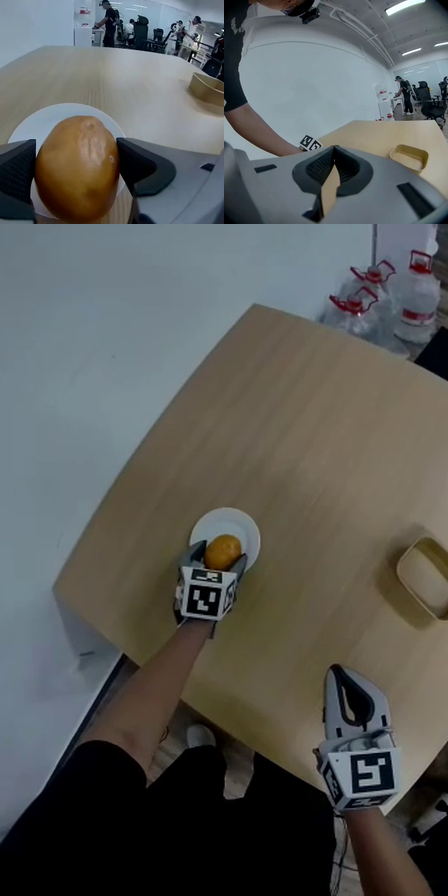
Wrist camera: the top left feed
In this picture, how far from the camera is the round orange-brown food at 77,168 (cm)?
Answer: Looks like 8.1 centimeters.
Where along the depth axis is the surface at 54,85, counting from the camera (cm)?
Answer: The surface at 54,85 sits about 21.1 centimeters away.
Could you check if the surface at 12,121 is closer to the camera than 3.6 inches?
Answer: nope
